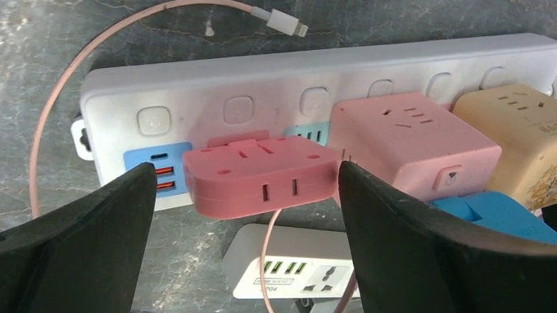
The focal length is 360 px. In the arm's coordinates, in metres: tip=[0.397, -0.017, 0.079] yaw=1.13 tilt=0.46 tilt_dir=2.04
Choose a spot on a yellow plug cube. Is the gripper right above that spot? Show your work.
Yellow plug cube: at (540, 129)
Going straight down, the gripper lands at: (245, 170)
Error right in the picture ≈ 0.149 m
Error up in the picture ≈ 0.002 m
Picture right, in the arm's axes = (cos(yaw), sin(yaw)) = (cos(1.13), sin(1.13)) = (0.427, 0.904)
Picture up, in the arm's axes = (-sin(yaw), cos(yaw)) = (-0.904, 0.427)
Move = error right · picture right + error up · picture up = 0.149 · (0.427, 0.904) + 0.002 · (-0.904, 0.427) = (0.062, 0.136) m
Goal = tip + move = (0.397, -0.017) + (0.062, 0.136) = (0.459, 0.119) m
Distance to move = √(0.062² + 0.136²) = 0.149 m
Lined up (within 0.02 m)? 0.149 ≥ 0.02, so no
